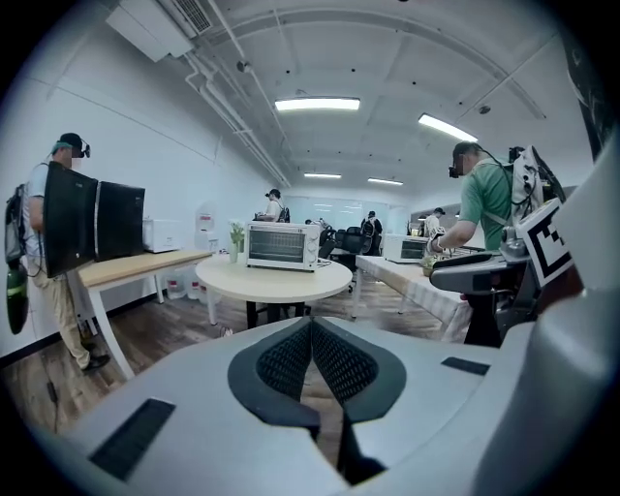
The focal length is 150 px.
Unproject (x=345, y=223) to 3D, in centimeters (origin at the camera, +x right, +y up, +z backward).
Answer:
(138.8, 96.6, -628.0)

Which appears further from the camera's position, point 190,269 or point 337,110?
point 337,110

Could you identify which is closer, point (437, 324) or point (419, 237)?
point (419, 237)

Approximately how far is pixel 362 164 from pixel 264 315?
6.431m

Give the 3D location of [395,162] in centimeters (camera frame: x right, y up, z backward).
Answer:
(347.8, 352.9, -525.9)

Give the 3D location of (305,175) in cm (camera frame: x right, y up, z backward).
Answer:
(-32.8, 288.3, -572.8)

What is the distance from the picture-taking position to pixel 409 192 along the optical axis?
599.4cm

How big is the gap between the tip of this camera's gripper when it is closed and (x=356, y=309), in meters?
2.028

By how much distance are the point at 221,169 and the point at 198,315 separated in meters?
2.848

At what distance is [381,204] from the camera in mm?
6151

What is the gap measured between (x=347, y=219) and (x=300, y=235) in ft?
18.784

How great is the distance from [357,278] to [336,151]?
5.247m

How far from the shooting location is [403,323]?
1.704 m

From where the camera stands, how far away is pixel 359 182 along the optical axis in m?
6.099

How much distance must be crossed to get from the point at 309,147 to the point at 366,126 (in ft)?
7.444

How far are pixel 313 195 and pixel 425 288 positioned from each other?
20.015ft

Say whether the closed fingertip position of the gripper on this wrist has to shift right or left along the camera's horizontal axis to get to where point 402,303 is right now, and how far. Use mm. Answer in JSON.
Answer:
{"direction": "right", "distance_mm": 1364}

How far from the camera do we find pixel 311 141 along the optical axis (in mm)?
4562

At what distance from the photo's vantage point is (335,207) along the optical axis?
20.524ft

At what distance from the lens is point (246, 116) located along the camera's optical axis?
104.53 inches

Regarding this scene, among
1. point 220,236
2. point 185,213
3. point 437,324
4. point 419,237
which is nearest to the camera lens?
point 419,237

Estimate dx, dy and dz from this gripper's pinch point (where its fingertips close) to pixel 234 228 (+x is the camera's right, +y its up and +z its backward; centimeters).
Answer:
(-54.3, 17.1, -81.6)

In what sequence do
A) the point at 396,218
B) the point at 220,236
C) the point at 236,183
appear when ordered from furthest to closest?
the point at 396,218, the point at 236,183, the point at 220,236

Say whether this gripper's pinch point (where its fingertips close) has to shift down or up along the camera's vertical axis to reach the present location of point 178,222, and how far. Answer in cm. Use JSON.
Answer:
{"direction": "up", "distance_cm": 26.3}

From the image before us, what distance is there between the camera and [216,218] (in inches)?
106.79

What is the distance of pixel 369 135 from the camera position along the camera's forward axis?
3857 mm
